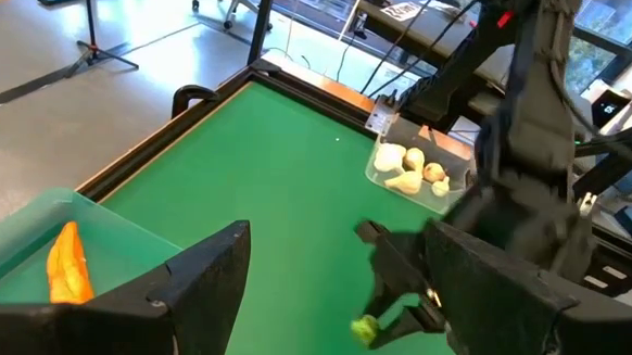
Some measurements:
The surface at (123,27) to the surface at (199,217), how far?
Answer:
About 231.1 cm.
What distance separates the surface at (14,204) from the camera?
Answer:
About 121.7 cm.
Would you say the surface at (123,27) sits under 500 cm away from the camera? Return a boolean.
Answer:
True
